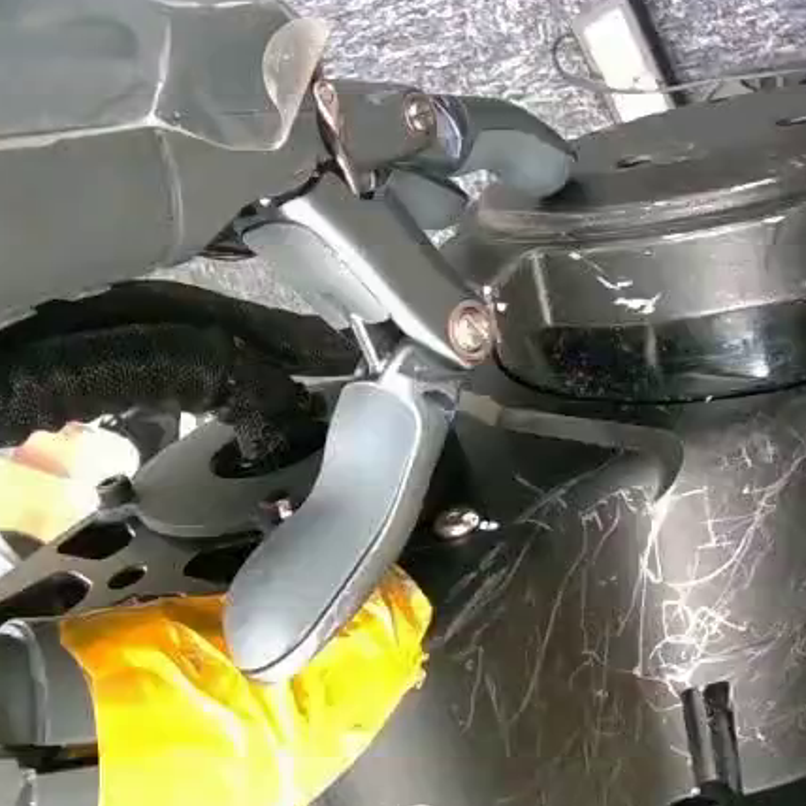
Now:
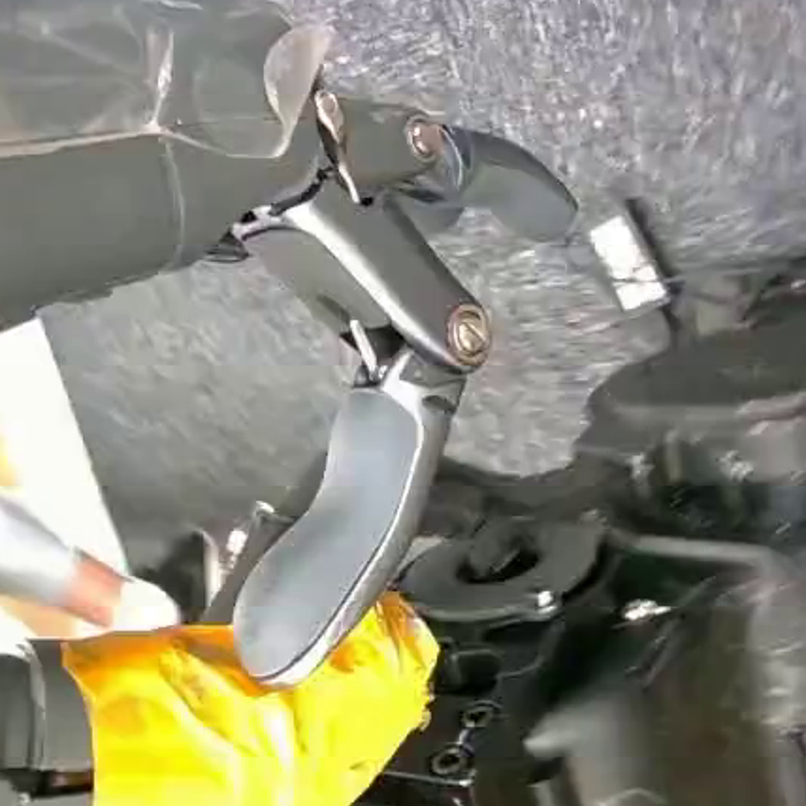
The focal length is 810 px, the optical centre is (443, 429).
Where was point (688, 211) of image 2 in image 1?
[702, 2]
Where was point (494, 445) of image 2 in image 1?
hidden
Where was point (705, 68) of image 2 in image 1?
out of view
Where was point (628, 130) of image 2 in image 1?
out of view
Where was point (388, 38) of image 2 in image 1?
out of view
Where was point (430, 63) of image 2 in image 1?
out of view
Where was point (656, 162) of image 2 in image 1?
out of view
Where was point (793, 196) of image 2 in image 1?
out of view
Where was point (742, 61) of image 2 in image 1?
out of view
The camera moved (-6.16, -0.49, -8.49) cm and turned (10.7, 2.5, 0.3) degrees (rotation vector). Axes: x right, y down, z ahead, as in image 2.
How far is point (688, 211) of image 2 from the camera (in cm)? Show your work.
Same point in image 1: (702, 2)
Lens distortion: small
Without the rotation = (702, 2) rotated by (-10.7, -2.5, -0.3) degrees = (644, 183)
Disparity in x = 644 - 688 = -44 px
Pixels from centre = 644 - 443 = 201 px
Depth = (focal length * move right - pixels from centre * move ahead) / disparity = (810 * (-6.16) - 201 * (-8.49)) / (-44) = (-4989.6 - (-1706.49)) / (-44) = -3283.11 / (-44) = 74.6 cm
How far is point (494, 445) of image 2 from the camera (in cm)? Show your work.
Same point in image 1: hidden, so can't triangulate
Depth ~ 93.7 cm
